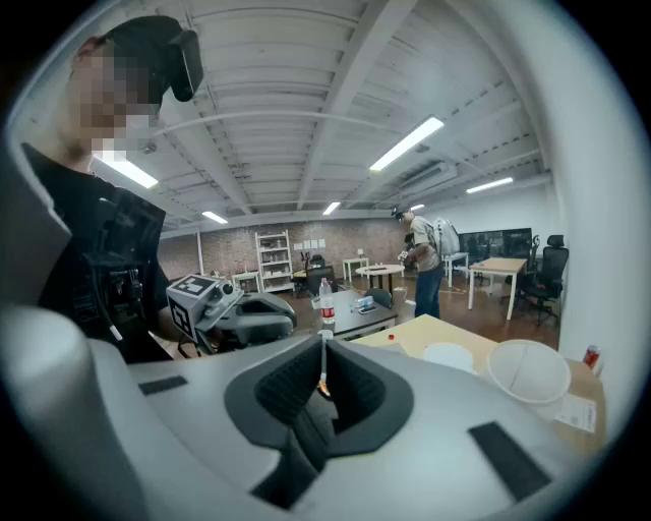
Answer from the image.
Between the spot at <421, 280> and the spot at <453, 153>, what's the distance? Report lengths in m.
2.94 metres

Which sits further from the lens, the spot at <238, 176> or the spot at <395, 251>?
the spot at <395, 251>

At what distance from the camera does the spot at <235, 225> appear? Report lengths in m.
4.33 metres

